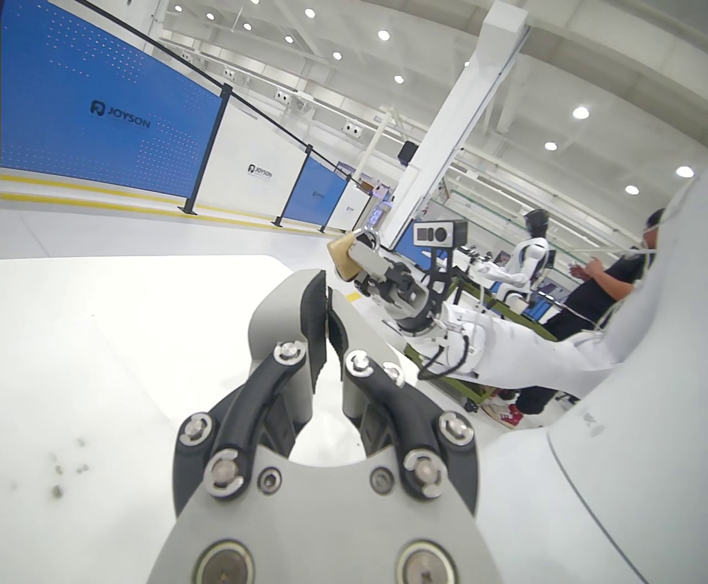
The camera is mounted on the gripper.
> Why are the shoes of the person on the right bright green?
The shoes aren't green; they are red with some white.
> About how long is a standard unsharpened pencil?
A standard unsharpened pencil is about 19 centimetres long.
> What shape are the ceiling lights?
Round
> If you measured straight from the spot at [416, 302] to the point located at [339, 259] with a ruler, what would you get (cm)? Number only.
11
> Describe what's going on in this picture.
A gripper with two closed-together jaws points out over a white surface in a large, bright indoor hall. Another robot arm reaches in from the right, with a white humanoid robot and a person in dark clothes behind it. Blue and white barrier panels run along the left side of the hall.
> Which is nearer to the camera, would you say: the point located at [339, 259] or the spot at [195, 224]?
point located at [339, 259]
